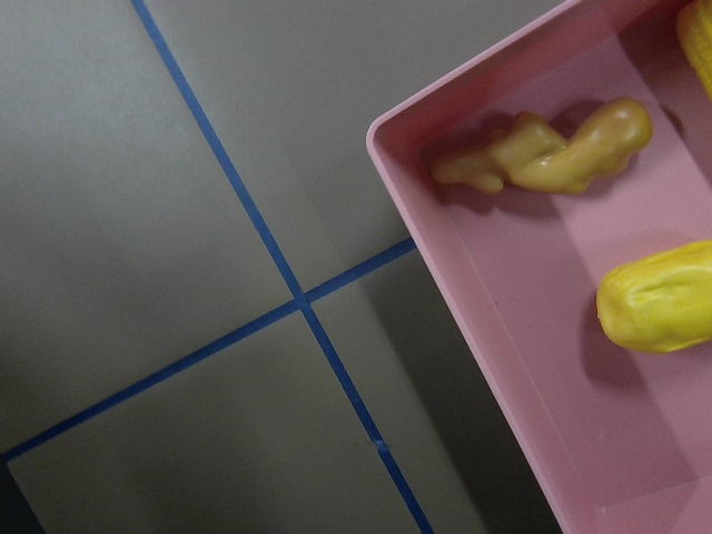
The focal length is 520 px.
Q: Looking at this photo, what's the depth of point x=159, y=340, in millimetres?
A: 469 millimeters
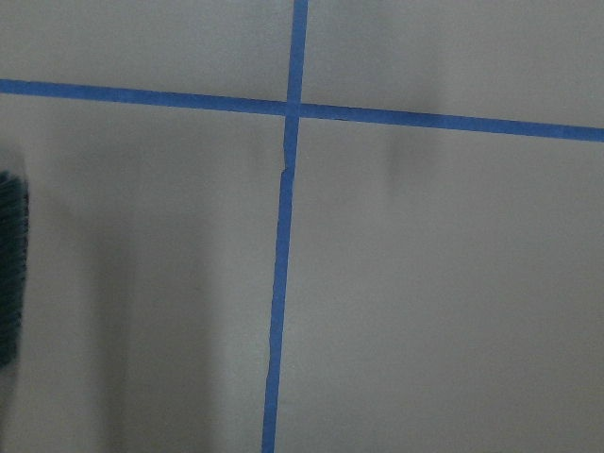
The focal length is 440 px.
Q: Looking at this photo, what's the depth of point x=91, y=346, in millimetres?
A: 331 millimeters
